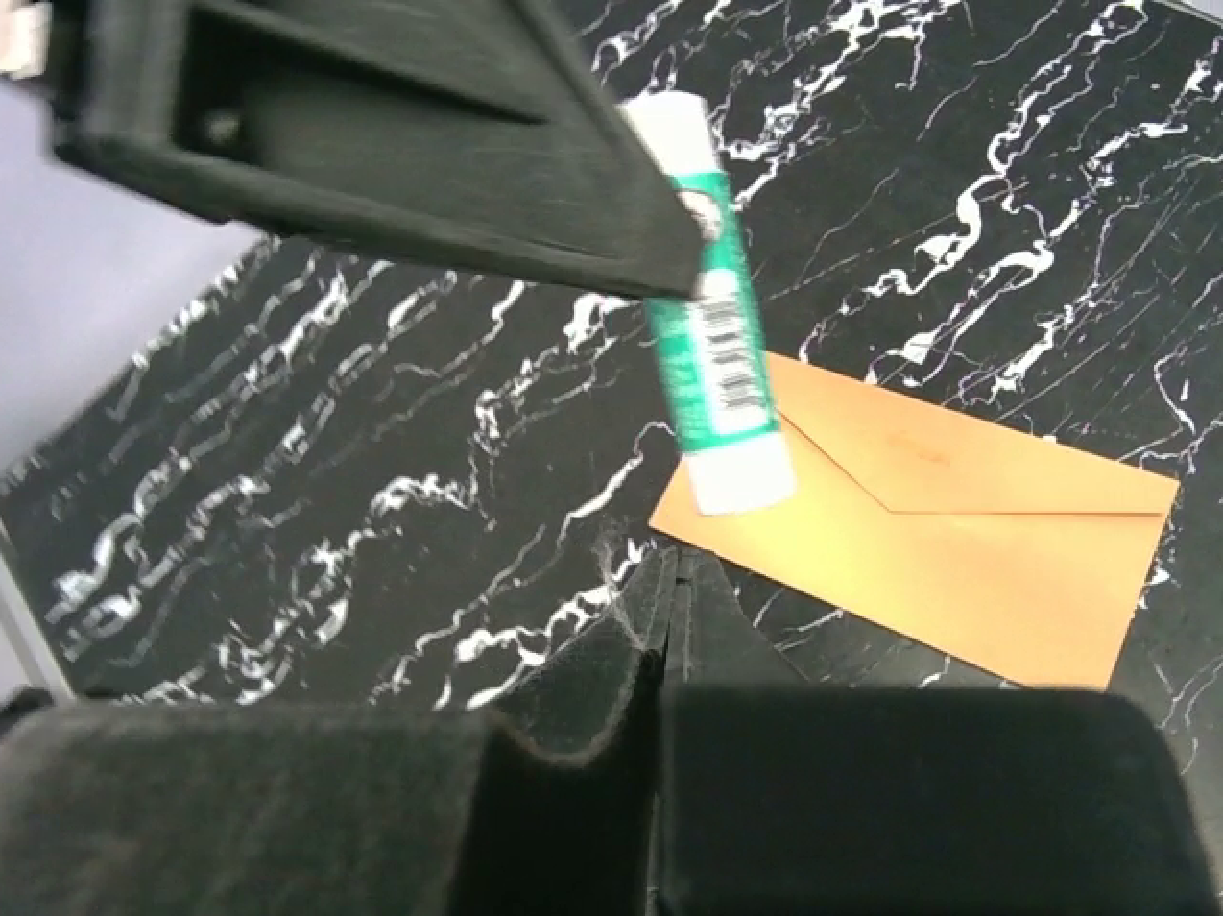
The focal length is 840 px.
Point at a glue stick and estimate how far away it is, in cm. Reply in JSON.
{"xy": [705, 327], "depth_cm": 14.5}
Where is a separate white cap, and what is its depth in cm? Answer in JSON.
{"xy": [667, 116], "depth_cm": 14.1}
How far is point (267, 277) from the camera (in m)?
0.56
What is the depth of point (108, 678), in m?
0.47
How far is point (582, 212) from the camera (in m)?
0.13
